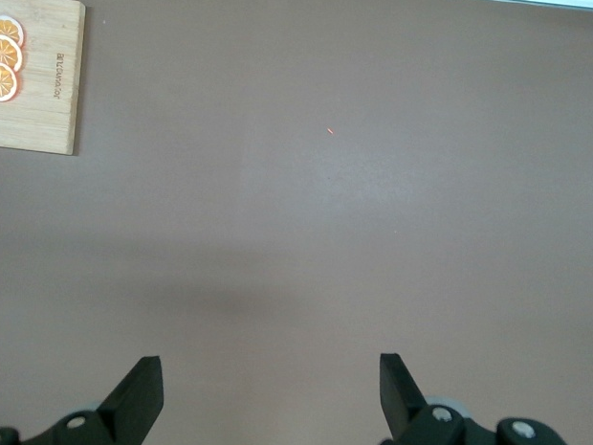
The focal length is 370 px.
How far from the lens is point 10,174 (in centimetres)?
58.9

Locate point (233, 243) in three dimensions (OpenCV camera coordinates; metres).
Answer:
(-0.101, 0.034, 0.598)

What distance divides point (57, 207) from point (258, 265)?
13.32 inches

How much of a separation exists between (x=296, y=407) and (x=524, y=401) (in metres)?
0.383

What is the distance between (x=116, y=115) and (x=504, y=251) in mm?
663

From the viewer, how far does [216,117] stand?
586 millimetres

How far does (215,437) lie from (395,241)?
446mm

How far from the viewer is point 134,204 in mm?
594

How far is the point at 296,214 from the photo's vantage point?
1.955 ft

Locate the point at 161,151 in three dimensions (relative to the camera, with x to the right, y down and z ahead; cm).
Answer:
(-21.6, -11.3, 58.9)

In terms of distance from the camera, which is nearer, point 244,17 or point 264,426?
point 244,17

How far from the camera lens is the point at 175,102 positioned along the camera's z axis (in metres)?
0.584

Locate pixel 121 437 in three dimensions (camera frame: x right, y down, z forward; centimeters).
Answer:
(-5.5, 6.8, 11.5)

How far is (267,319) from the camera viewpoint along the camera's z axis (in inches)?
23.85

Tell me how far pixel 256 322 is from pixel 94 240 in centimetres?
29.6

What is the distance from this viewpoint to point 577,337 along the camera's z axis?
60.9 centimetres

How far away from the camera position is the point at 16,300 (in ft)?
1.975

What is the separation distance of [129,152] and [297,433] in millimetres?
541

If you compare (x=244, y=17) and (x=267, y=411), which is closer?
(x=244, y=17)

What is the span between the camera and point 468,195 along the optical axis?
595 millimetres
